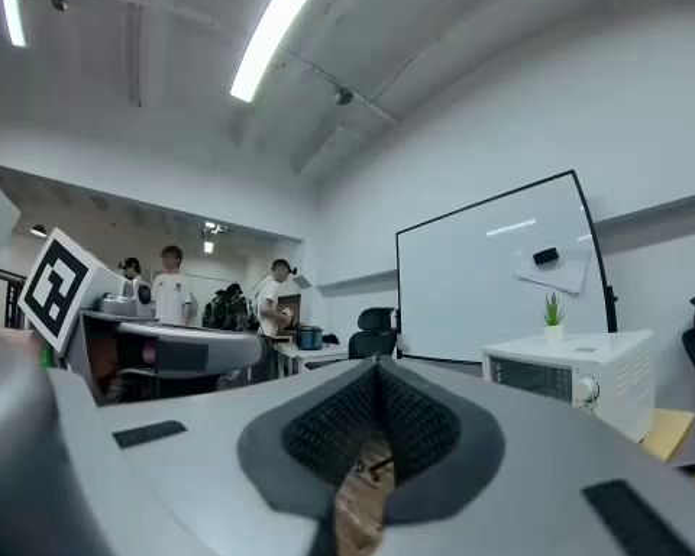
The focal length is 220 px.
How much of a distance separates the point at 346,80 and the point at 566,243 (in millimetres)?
2241

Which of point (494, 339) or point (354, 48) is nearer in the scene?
point (494, 339)

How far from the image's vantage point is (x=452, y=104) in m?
1.379

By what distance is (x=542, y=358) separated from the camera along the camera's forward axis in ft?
1.148

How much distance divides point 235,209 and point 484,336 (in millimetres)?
2833

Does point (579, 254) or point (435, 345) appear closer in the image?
point (579, 254)

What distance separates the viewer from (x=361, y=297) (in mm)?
2334

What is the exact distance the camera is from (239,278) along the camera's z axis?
5909 mm

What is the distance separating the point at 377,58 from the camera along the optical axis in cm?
136.4

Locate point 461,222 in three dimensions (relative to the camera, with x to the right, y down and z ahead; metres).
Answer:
(0.658, -0.318, 1.132)

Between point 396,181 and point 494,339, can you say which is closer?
point 494,339

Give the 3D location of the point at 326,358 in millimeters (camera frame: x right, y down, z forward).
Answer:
(-197, 724, 1961)

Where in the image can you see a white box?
[571,374]

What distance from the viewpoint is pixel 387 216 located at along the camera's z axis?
191.8cm

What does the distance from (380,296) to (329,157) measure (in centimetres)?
194.2

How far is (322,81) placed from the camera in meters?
1.694

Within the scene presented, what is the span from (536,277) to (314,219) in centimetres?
284.2

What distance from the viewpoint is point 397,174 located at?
73.32 inches
